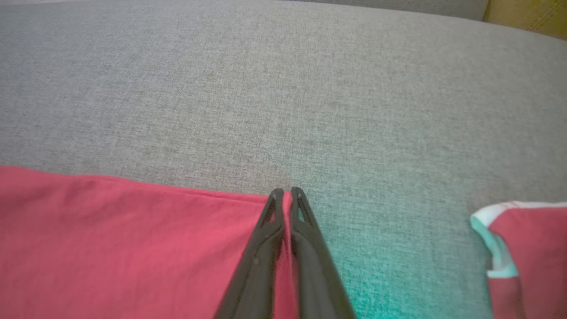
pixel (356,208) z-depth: 10.1 centimeters
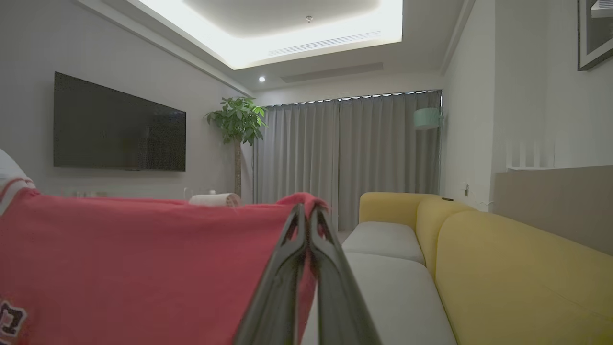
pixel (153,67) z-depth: 250.9 centimeters
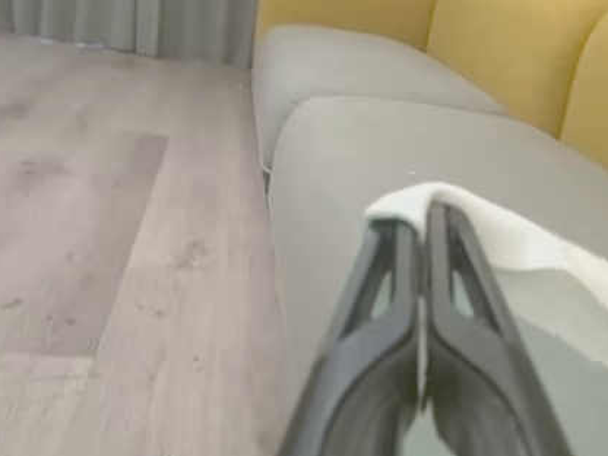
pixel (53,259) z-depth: 137.9 centimeters
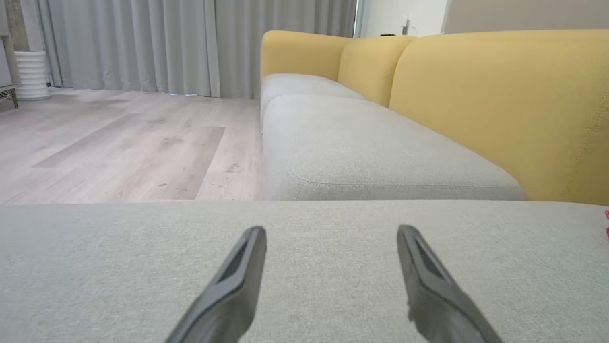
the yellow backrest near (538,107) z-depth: 73.5 centimeters
